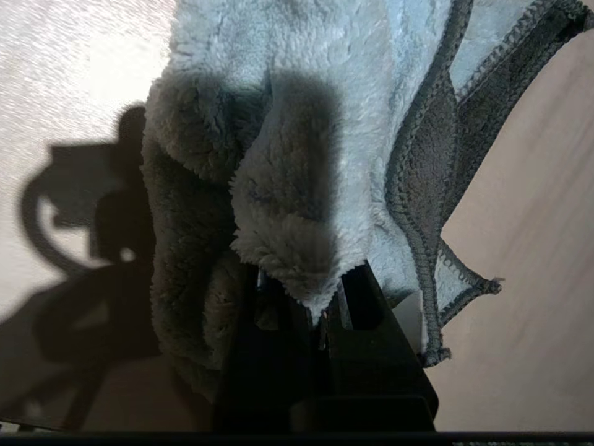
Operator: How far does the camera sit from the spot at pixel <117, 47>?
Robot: Somewhere near 109 millimeters.
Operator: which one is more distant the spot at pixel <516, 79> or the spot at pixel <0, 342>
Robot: The spot at pixel <516, 79>, I'd say.
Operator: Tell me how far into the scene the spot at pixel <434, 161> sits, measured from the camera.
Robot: Close to 140 millimeters.
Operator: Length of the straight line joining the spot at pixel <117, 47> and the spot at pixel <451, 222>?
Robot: It's about 132 millimeters.
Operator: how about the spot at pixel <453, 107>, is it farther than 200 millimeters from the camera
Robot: no
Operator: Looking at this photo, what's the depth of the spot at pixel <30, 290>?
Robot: Estimated at 115 millimeters.
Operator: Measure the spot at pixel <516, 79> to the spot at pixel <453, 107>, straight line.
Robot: 28 millimeters
